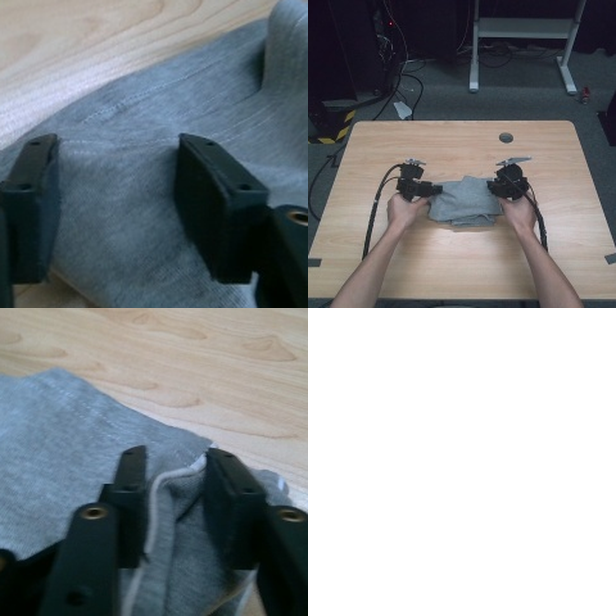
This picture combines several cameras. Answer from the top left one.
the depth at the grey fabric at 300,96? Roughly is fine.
18 cm
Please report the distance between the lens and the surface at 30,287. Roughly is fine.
12 cm
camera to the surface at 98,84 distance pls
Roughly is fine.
16 cm
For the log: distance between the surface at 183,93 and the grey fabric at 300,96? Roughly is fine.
6 cm
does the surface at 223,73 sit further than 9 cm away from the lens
yep
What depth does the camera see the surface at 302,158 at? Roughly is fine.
16 cm
